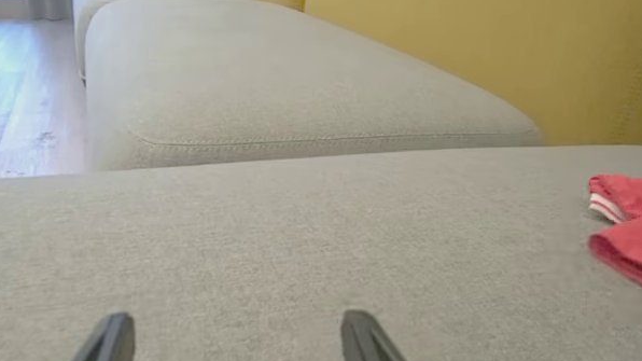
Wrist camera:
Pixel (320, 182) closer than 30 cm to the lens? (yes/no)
no

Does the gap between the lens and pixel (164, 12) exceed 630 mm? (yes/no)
yes

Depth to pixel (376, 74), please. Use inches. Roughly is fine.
30 in

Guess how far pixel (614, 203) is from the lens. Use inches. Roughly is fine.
13 in

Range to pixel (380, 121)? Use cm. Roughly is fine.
64 cm

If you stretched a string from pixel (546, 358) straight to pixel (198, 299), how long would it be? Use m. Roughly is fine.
0.14 m

